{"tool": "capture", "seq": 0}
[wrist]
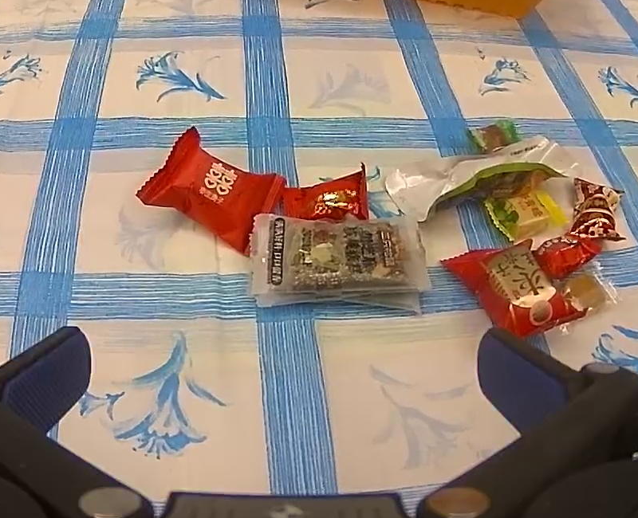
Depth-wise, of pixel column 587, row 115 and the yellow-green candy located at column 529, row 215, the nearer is the yellow-green candy located at column 529, row 215.
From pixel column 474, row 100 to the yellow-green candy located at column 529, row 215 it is 110 millimeters.
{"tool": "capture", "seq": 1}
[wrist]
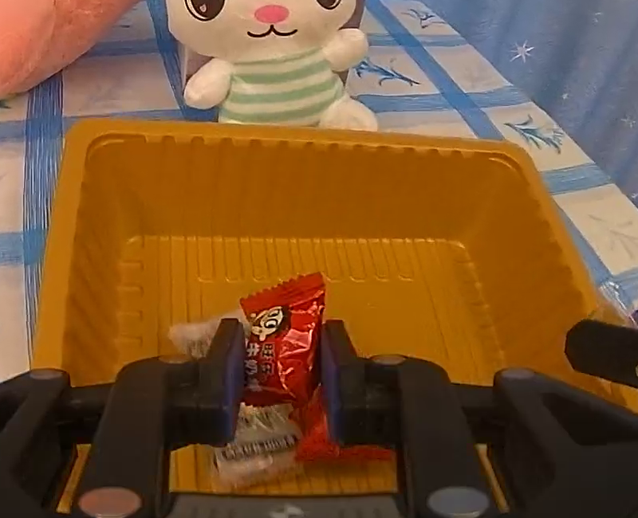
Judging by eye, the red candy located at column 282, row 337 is 146 millimeters from the camera.
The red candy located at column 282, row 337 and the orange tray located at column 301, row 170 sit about 192 millimeters from each other.
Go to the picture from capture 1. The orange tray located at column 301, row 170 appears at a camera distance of 326 millimeters.
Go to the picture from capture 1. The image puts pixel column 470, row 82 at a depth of 538 millimeters.
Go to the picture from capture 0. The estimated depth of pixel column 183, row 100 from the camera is 357 millimeters.
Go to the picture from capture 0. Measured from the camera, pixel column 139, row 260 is 291 millimeters away.
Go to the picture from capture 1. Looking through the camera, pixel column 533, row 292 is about 326 millimeters away.
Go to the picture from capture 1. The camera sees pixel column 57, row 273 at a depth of 231 millimeters.
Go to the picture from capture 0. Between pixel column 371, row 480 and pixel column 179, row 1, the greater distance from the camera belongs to pixel column 179, row 1.
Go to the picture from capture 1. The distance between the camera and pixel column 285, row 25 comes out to 331 millimeters.
